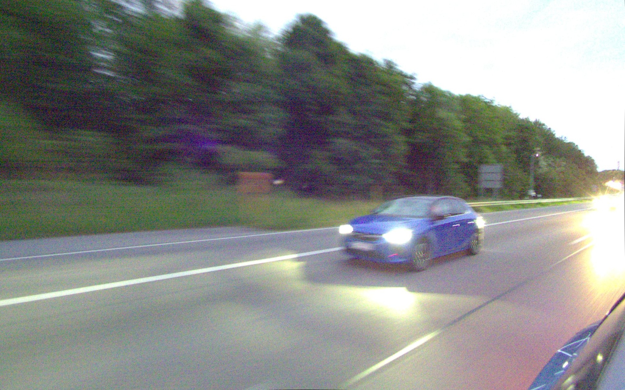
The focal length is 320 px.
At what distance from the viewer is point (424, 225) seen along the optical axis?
6293 millimetres

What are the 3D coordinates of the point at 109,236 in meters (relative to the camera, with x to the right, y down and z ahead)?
(-6.22, 1.37, 10.10)

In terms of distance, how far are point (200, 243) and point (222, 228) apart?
356cm

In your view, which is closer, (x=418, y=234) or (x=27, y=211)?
(x=418, y=234)

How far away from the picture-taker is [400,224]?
6310 millimetres

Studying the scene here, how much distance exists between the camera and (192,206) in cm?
1497

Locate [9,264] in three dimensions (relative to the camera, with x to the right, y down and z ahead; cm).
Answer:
(-603, 142, 652)

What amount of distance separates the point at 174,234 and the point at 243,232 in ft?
7.51

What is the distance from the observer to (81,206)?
11.8 m

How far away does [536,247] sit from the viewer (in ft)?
28.4

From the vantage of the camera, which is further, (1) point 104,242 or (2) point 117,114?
(2) point 117,114

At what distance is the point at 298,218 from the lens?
14193 mm

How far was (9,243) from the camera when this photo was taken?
8.75 meters

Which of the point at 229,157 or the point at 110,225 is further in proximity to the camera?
the point at 229,157

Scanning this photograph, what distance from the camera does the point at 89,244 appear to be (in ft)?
28.8

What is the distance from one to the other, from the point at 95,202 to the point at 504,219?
65.0ft

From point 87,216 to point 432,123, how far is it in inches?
1360

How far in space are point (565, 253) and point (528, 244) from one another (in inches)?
50.7

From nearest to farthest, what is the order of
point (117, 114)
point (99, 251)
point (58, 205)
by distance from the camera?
1. point (99, 251)
2. point (58, 205)
3. point (117, 114)

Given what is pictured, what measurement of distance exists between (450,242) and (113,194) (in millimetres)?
13429

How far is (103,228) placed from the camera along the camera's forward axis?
10986mm

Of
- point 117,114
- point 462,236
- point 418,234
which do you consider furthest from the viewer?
point 117,114

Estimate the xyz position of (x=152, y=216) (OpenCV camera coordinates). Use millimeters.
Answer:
(-6094, 950, 12639)
